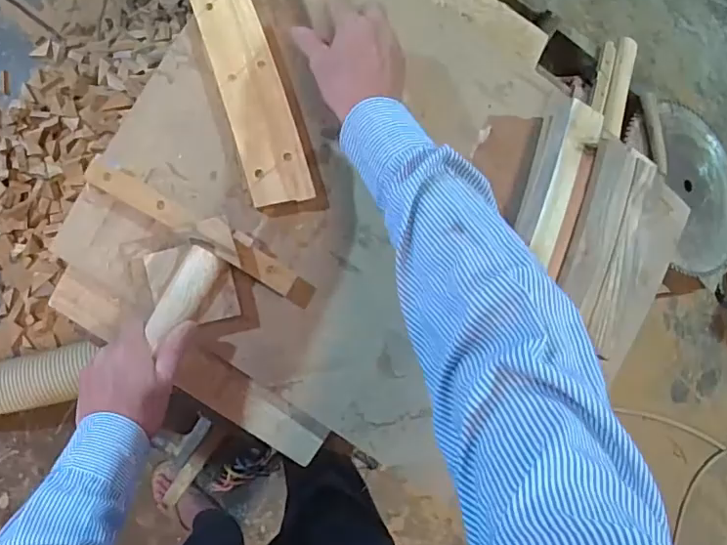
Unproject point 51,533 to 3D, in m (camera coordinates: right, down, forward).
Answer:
(-0.229, 0.196, 0.378)

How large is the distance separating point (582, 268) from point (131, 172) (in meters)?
0.46

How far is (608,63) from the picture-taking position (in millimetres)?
1108

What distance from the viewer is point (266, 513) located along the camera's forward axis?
1.43 m

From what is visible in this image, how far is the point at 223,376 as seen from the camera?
611 millimetres

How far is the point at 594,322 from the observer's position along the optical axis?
0.56 meters

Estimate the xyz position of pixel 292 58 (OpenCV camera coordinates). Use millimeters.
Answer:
(-62, -235, 634)

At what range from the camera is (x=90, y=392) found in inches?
20.47

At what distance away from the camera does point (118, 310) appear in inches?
23.78

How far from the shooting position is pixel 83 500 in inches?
16.42

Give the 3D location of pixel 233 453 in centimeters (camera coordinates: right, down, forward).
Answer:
(-17.6, 25.1, 79.6)

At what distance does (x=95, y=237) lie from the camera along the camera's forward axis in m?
0.58

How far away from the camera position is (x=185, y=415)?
2.807ft
